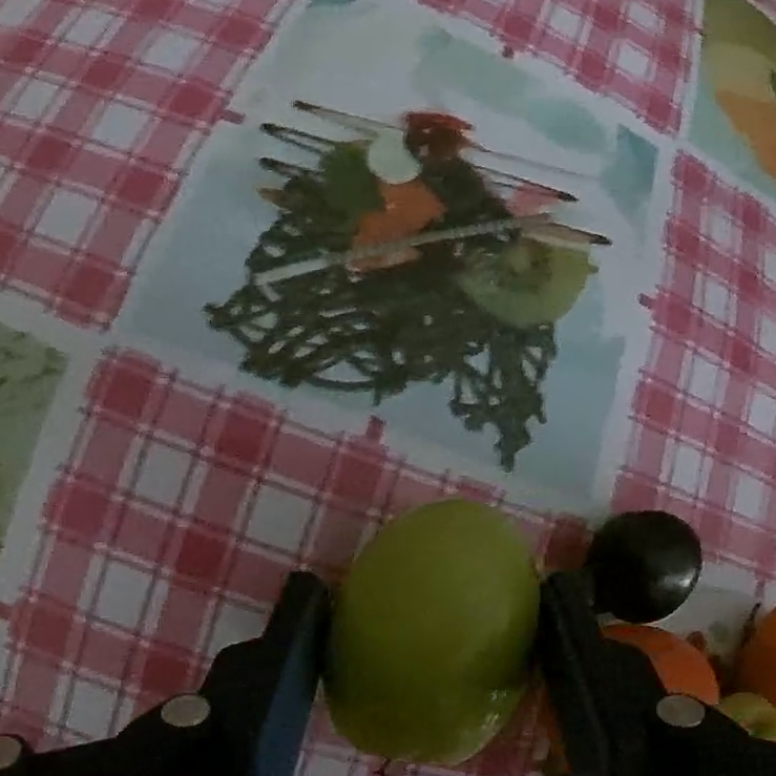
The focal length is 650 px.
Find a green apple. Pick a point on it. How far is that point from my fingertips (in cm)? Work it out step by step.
Where the fingertips would meet: at (422, 587), depth: about 13.1 cm
Green apple: at (434, 647), depth: about 9.9 cm
Forward = object depth - fingertip depth = 9.9 - 13.1 = -3.2 cm
Right of the fingertips: about 0.2 cm
Down from the fingertips: about 0.2 cm
Straight-line distance = sqrt(forward^2 + right^2 + down^2) = sqrt((-3.2)^2 + 0.2^2 + 0.2^2) = 3.2 cm
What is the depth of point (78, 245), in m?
0.124
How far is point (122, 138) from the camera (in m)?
0.130
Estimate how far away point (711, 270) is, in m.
0.179
